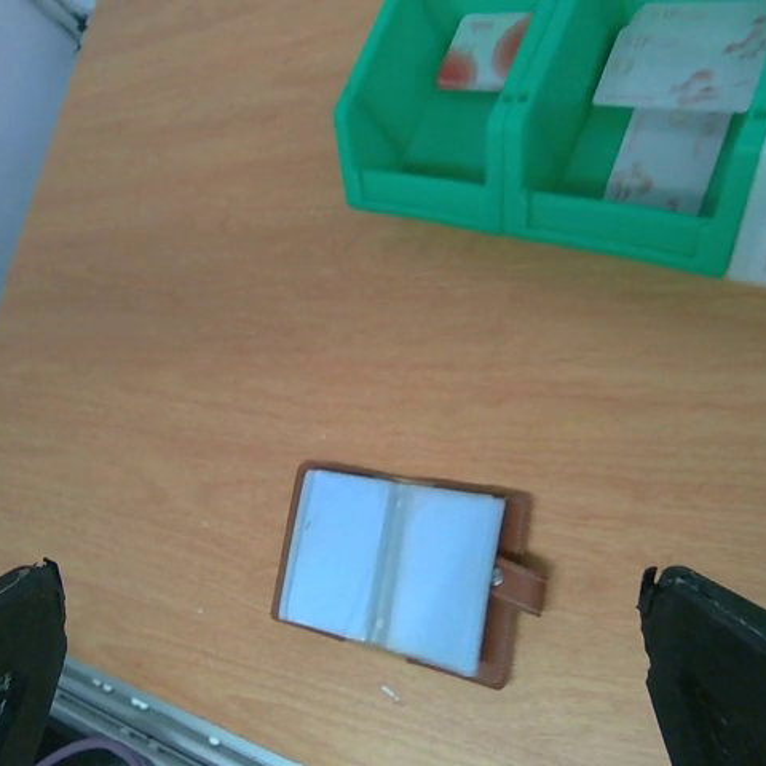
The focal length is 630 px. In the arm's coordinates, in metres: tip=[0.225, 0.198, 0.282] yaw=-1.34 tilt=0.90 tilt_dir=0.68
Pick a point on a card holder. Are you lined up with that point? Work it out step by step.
Card holder: pixel (388, 573)
Where the gripper would land if it went straight down: (610, 598)
Error right in the image ~ -0.121 m
Error up in the image ~ 0.014 m
Image right, in the arm's axes = (cos(yaw), sin(yaw)) = (cos(-1.34), sin(-1.34)) = (0.229, -0.973)
Image up, in the arm's axes = (-sin(yaw), cos(yaw)) = (0.973, 0.229)
Move = error right * image right + error up * image up = -0.121 * (0.229, -0.973) + 0.014 * (0.973, 0.229) = (-0.014, 0.121) m
New position = tip + move = (0.225, 0.198) + (-0.014, 0.121) = (0.211, 0.319) m
Distance to move = sqrt((-0.014)**2 + 0.121**2) = 0.122 m
Lined up (within 0.02 m)? 0.122 >= 0.02, so no
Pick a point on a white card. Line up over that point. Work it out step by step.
White card: pixel (667, 152)
Where the gripper would land if it went straight down: (610, 598)
Error right in the image ~ 0.065 m
Error up in the image ~ 0.245 m
Image right, in the arm's axes = (cos(yaw), sin(yaw)) = (cos(-1.34), sin(-1.34)) = (0.229, -0.973)
Image up, in the arm's axes = (-sin(yaw), cos(yaw)) = (0.973, 0.229)
Move = error right * image right + error up * image up = 0.065 * (0.229, -0.973) + 0.245 * (0.973, 0.229) = (0.253, -0.007) m
New position = tip + move = (0.225, 0.198) + (0.253, -0.007) = (0.478, 0.191) m
Distance to move = sqrt(0.253**2 + (-0.007)**2) = 0.253 m
Lined up already (within 0.02 m)? 0.253 >= 0.02, so no
